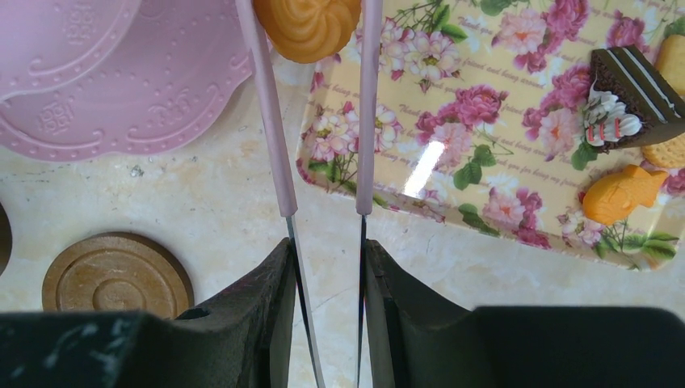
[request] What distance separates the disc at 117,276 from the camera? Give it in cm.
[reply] The camera is 26.2 centimetres from the disc at 117,276.
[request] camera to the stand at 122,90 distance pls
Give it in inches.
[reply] 9.4 inches, roughly.
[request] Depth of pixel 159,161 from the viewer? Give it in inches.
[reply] The depth is 10.0 inches.
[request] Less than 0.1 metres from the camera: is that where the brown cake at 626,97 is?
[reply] no
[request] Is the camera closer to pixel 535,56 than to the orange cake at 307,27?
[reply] no
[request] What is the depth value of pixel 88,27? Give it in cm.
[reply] Depth: 13.6 centimetres.
